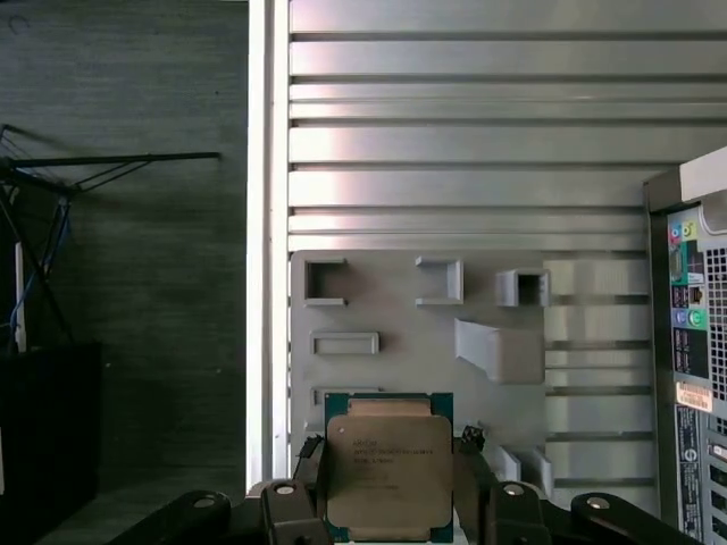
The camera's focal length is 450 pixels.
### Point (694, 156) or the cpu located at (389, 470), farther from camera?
Point (694, 156) is deeper.

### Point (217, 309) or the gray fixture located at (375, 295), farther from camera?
Point (217, 309) is deeper.

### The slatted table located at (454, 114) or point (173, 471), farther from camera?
Point (173, 471) is deeper.

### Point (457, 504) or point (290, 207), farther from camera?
Point (290, 207) is deeper.

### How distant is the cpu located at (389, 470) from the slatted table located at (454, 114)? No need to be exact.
Roughly 33 cm in a straight line.

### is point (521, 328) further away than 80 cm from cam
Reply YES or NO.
NO.

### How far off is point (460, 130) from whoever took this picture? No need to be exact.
It's about 40 cm away.

